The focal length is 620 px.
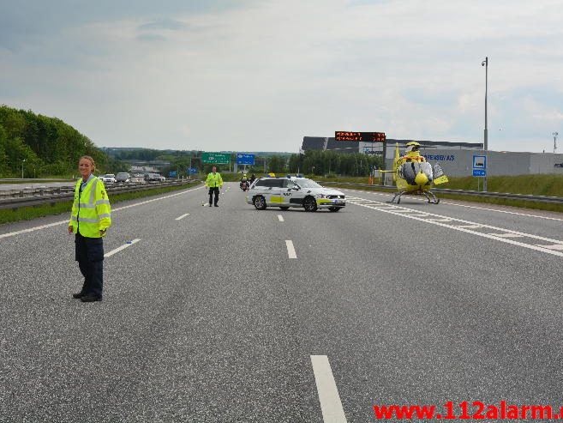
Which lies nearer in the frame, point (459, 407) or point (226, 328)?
point (459, 407)

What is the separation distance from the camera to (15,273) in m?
8.88

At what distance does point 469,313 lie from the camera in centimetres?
661

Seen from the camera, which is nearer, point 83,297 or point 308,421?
point 308,421

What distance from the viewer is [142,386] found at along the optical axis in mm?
4239

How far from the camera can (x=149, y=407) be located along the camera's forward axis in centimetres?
386

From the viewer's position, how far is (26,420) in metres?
3.63

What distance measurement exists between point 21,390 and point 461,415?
2.85m

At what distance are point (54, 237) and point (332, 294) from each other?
8341 mm

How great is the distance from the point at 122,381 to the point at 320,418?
4.89ft

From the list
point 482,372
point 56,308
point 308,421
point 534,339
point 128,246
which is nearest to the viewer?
point 308,421

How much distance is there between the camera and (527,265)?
10.3 m

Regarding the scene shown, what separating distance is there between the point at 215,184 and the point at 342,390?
2238cm

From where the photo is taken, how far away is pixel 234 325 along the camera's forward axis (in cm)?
600

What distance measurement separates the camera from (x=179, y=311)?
260 inches

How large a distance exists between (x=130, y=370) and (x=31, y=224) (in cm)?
1356

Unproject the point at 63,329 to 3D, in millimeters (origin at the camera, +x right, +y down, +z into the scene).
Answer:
(-2037, 1098, 5807)

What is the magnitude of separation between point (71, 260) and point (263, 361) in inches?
251

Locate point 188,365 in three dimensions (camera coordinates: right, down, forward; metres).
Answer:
(-0.71, 1.16, 4.72)

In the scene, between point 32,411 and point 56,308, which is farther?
point 56,308

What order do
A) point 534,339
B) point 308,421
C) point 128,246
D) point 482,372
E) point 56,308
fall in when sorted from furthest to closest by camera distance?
1. point 128,246
2. point 56,308
3. point 534,339
4. point 482,372
5. point 308,421

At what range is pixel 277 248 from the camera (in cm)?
1223

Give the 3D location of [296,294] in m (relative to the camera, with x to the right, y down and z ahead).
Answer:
(0.19, 1.01, 7.54)
